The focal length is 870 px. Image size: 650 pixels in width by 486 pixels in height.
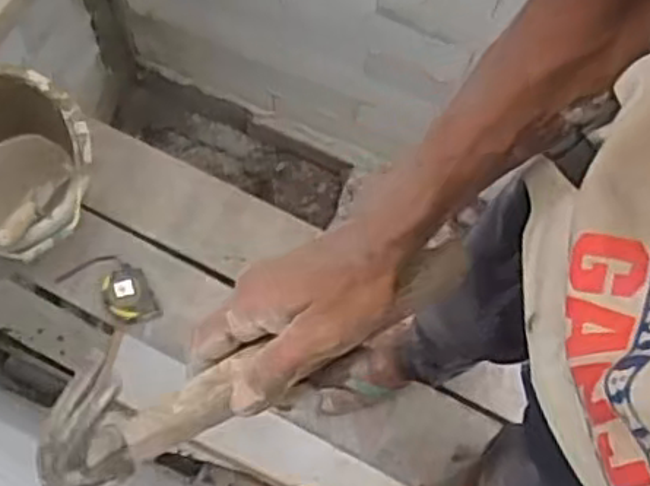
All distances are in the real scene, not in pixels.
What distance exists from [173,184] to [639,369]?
1.23 meters

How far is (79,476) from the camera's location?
1.538 feet

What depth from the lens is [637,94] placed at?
0.46m

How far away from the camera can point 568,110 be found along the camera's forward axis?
1.609ft

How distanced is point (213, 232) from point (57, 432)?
1083 mm

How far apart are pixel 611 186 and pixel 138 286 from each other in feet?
3.64

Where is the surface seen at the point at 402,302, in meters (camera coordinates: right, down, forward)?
(0.049, 0.037, 0.564)

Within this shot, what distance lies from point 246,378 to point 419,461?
100.0cm

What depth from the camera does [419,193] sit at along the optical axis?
0.51m

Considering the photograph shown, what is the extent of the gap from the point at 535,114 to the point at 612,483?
0.648 ft

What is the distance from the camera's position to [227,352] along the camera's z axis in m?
0.52

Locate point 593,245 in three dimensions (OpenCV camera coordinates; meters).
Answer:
(0.137, 0.001, 0.449)

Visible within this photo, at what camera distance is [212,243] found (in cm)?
152.9

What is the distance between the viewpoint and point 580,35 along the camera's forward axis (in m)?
0.47

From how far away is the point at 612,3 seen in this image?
1.521 feet

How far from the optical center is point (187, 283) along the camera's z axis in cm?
152.3

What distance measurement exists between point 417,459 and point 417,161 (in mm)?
1017

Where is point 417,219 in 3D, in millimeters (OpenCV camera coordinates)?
(53, -14, 506)
